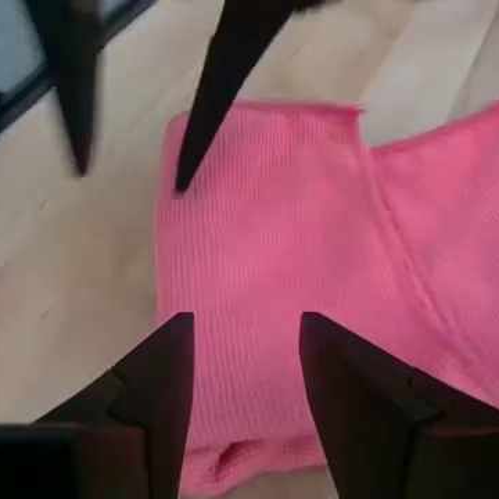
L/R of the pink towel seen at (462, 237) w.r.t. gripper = Right
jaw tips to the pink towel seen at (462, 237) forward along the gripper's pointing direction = 3.1in
